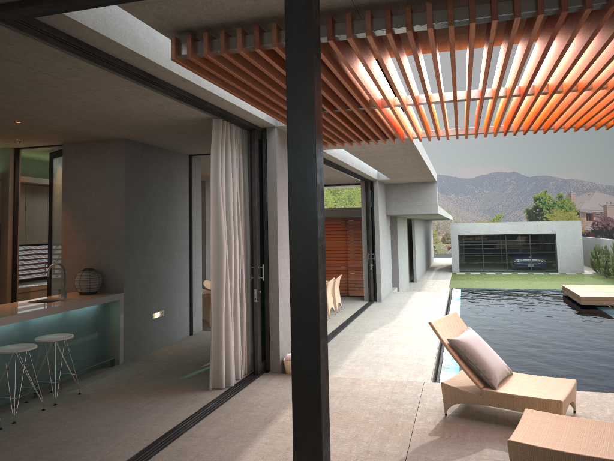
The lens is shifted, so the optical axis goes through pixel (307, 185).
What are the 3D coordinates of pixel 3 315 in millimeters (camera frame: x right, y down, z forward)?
(-3000, 1280, 5245)

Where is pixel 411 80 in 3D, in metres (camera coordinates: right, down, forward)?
(0.80, -0.81, 4.09)

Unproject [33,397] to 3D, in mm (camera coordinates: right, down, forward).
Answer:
(-2847, 2200, 5512)

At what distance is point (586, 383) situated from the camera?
21.9ft

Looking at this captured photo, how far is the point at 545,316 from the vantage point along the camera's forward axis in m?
11.6

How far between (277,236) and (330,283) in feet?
18.7

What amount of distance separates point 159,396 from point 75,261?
265cm

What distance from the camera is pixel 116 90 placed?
4724mm

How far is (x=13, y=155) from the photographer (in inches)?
304

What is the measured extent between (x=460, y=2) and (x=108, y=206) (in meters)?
5.59

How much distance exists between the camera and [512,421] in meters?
4.61

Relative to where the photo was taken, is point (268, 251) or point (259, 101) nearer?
point (259, 101)

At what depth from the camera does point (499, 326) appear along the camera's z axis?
10.5m

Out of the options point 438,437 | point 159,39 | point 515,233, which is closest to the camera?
point 159,39

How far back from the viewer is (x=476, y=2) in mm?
3010

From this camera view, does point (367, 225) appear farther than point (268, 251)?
Yes

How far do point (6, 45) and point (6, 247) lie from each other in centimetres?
498

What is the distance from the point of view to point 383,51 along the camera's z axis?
11.3 ft

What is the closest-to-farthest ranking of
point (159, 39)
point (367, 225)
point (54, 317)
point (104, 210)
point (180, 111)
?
1. point (159, 39)
2. point (180, 111)
3. point (54, 317)
4. point (104, 210)
5. point (367, 225)

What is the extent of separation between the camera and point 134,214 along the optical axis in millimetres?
7271

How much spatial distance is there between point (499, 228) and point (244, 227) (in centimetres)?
2596

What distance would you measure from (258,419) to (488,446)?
197 cm

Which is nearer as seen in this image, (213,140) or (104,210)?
(213,140)
